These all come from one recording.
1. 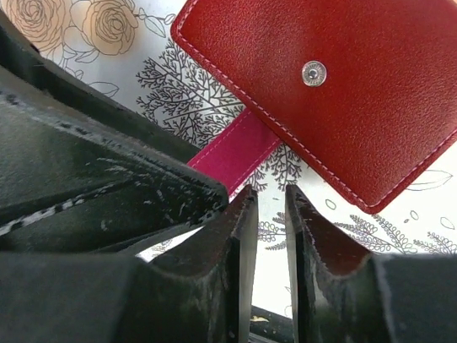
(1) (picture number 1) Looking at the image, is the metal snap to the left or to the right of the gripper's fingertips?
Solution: right
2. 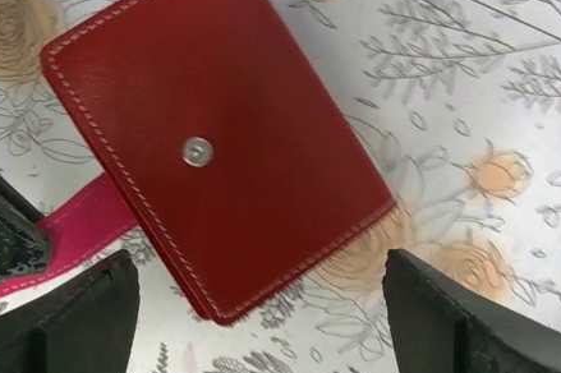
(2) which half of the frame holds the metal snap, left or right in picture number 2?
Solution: left
